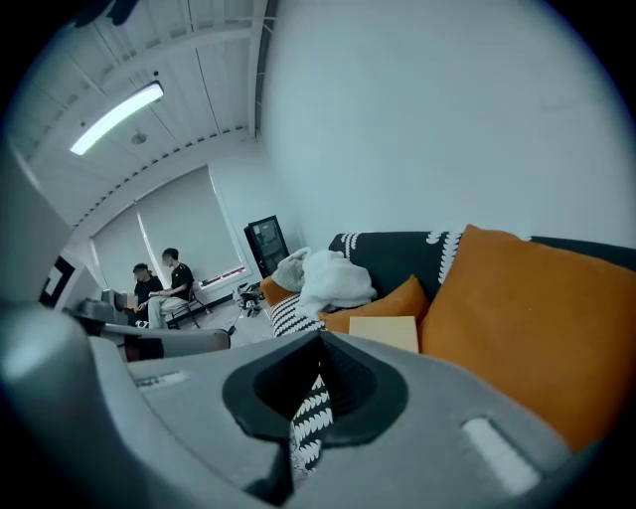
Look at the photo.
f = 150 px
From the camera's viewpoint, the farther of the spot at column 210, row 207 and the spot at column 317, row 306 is the spot at column 210, row 207.
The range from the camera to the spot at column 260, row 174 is 2.37 m.
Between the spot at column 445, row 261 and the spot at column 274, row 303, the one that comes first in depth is the spot at column 445, row 261.
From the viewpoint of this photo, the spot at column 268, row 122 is 1.53 m away.
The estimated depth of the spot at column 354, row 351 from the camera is 0.07 m.
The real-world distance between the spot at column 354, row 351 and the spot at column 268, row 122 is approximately 2.43 m.
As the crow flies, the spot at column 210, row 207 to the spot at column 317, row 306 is 2.79 m.
